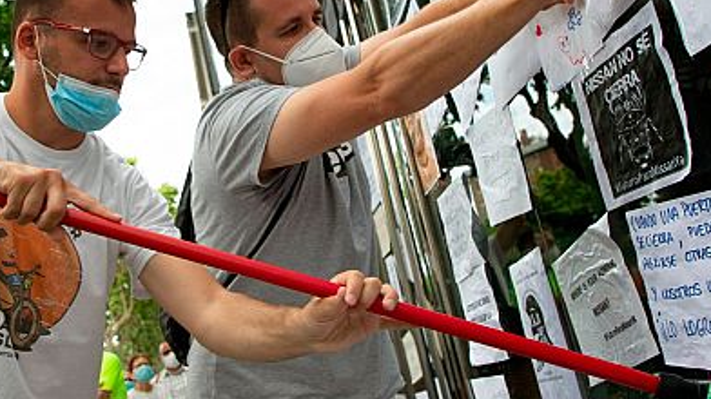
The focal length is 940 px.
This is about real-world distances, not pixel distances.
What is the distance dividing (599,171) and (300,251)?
2.16 feet

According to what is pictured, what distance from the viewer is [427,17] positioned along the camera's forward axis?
89.0 inches

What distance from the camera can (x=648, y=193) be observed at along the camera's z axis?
5.54 ft

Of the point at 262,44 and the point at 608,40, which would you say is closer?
the point at 608,40

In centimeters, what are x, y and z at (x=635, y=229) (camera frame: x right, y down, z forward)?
(52, 6, 177)

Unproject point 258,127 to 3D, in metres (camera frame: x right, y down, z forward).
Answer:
(-0.19, -0.14, 1.83)

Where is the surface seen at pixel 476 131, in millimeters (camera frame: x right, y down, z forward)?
(335, -189, 2634)

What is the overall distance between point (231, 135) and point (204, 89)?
12.1 meters

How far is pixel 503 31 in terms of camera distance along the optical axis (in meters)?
1.54

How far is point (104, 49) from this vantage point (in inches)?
81.5

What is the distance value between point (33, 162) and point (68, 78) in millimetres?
197

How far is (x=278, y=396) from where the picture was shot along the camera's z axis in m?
1.97

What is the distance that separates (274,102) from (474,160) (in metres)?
1.03

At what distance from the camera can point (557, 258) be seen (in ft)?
7.31

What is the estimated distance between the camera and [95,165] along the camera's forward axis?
2.14 metres

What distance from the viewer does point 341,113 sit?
1652 mm

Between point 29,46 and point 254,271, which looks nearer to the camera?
point 254,271

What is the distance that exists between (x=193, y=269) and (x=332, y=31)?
10.1ft

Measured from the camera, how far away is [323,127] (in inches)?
66.8

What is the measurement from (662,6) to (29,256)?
1303 millimetres
